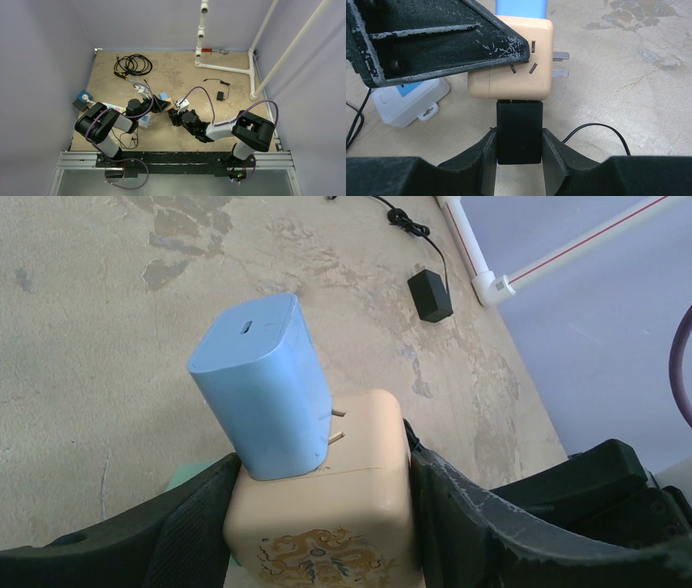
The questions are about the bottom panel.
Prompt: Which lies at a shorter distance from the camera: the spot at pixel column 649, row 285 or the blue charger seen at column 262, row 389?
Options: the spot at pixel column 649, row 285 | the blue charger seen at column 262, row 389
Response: the blue charger seen at column 262, row 389

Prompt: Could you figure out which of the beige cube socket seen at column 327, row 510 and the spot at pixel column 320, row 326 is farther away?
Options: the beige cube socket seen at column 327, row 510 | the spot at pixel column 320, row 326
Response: the spot at pixel column 320, row 326

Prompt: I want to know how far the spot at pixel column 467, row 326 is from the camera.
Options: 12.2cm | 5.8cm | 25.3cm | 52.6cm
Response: 52.6cm

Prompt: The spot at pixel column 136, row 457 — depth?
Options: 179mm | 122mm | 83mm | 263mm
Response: 179mm

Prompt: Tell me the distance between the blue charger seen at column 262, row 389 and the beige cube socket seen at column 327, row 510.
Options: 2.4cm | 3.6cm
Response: 3.6cm

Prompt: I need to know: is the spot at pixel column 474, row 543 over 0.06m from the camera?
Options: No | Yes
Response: Yes

